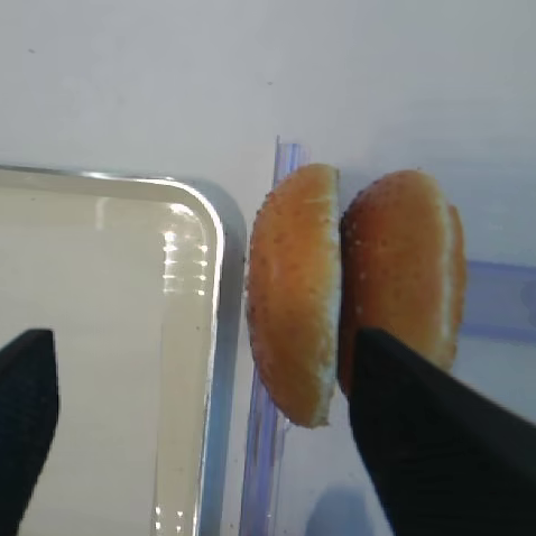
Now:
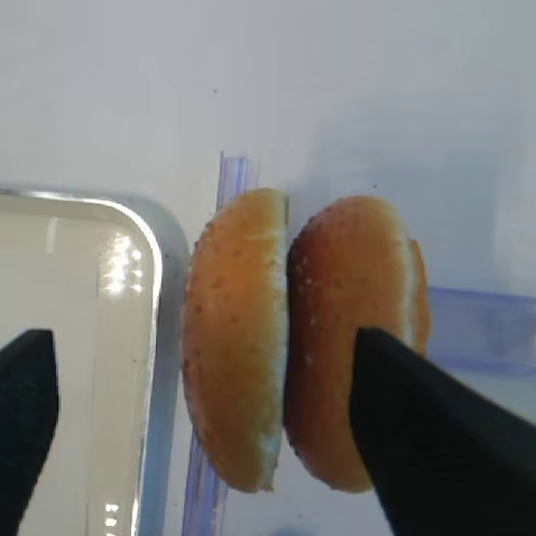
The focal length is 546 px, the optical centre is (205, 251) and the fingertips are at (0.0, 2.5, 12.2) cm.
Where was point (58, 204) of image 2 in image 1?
[121, 184]
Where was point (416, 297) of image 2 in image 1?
[454, 253]
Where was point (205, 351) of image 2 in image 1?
[269, 296]
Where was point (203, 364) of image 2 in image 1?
[268, 307]
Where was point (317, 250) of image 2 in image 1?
[366, 216]
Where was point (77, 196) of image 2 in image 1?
[140, 177]
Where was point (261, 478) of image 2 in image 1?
[318, 408]
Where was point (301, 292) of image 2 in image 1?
[351, 252]
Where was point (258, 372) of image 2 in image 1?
[315, 311]
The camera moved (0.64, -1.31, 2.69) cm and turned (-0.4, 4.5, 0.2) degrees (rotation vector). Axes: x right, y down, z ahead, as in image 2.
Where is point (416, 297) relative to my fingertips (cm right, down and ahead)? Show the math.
Same point in image 1: (454, 253)
Lens distortion: small
Without the rotation = (454, 253) rotated by (0.4, -4.5, -0.2) degrees = (404, 248)
Disparity in y = 248 - 297 = -49 px
Pixels from centre = 248 - 251 = -3 px
Depth = (focal length * move down - pixels from centre * move ahead) / disparity = (546 * (-1.31) - (-3) * 2.69) / (-49) = (-715.26 - (-8.07)) / (-49) = -707.19 / (-49) = 14.4 cm
Right of the camera = (x - centre x) * depth / focal length = (416 - 205) * 14.4 / 546 = 5.6 cm
Down from the camera = (y - centre y) * depth / focal length = (297 - 251) * 14.4 / 546 = 1.2 cm
Offset = (right, down, depth) - fingertips = (5.6, 1.2, 14.4) - (0.0, 2.5, 12.2) = (5.6, -1.3, 2.2) cm
Between the fingers? no
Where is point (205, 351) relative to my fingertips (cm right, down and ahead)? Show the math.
Same point in image 1: (269, 296)
Lens distortion: small
Without the rotation = (269, 296) rotated by (0.4, -4.5, -0.2) degrees = (226, 292)
Disparity in y = 292 - 351 = -59 px
Pixels from centre = 292 - 251 = 41 px
Depth = (focal length * move down - pixels from centre * move ahead) / disparity = (546 * (-1.31) - 41 * 2.69) / (-59) = (-715.26 - 110.29) / (-59) = -825.55 / (-59) = 14.0 cm
Right of the camera = (x - centre x) * depth / focal length = (205 - 205) * 14.0 / 546 = 0.0 cm
Down from the camera = (y - centre y) * depth / focal length = (351 - 251) * 14.0 / 546 = 2.6 cm
Offset = (right, down, depth) - fingertips = (0.0, 2.6, 14.0) - (0.0, 2.5, 12.2) = (0.0, 0.1, 1.8) cm
Between the fingers? no
